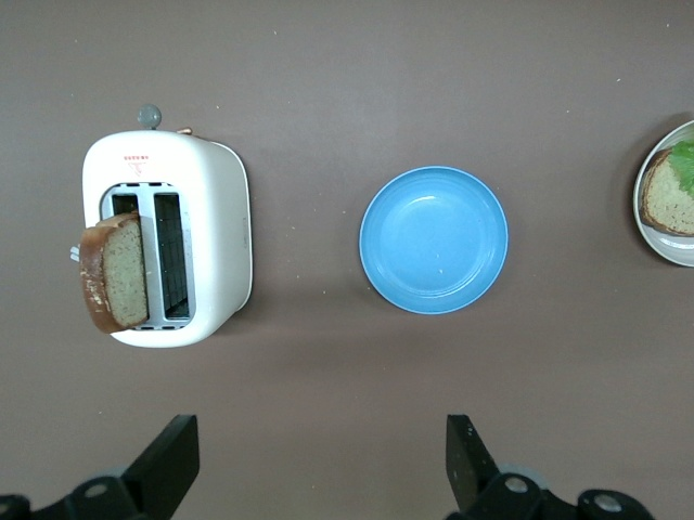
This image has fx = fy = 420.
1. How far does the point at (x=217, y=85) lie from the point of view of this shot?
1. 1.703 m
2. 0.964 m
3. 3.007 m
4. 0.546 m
4. 0.546 m
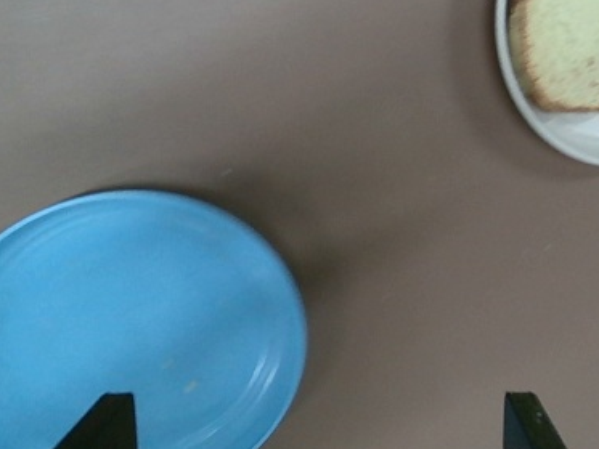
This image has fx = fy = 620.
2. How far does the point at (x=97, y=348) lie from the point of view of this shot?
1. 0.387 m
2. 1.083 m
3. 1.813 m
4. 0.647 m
1. 0.387 m
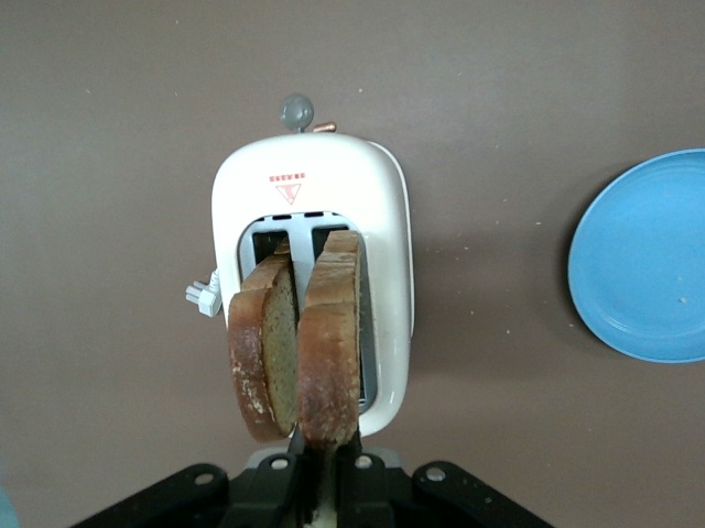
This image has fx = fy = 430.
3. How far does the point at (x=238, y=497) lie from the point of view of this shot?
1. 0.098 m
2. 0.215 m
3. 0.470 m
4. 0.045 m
1. 0.098 m
